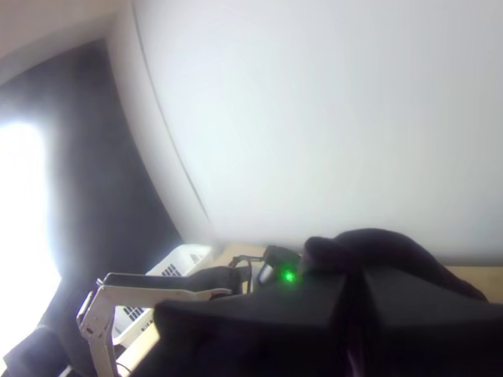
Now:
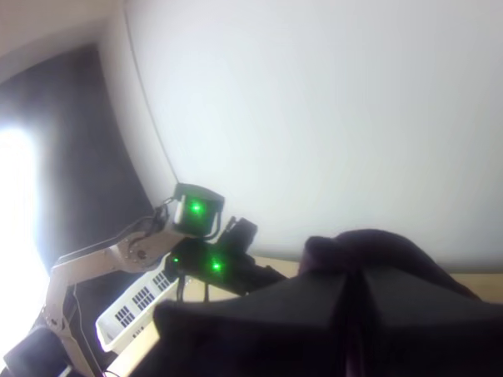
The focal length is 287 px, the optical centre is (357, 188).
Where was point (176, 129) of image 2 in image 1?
[186, 126]
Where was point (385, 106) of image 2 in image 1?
[394, 100]
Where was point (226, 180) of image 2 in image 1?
[234, 177]
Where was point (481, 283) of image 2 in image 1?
[490, 275]
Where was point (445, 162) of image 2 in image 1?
[453, 156]
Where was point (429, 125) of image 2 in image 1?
[437, 119]
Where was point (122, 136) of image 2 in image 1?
[132, 133]
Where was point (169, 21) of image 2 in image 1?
[177, 19]
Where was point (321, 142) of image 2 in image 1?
[331, 137]
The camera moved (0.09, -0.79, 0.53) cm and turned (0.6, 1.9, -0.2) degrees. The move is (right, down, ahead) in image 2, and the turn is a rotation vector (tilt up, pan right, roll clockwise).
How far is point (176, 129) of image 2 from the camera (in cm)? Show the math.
In image 1: (186, 126)
Lens distortion: too large to triangulate
Depth ~ 98.5 cm
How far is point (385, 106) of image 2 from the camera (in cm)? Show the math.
In image 1: (394, 100)
Lens distortion: small
Without the rotation = (394, 100) rotated by (-0.6, -1.9, 0.2) degrees = (385, 104)
Parallax in y = 104 - 106 = -2 px, too small to triangulate
Depth ~ 60.9 cm
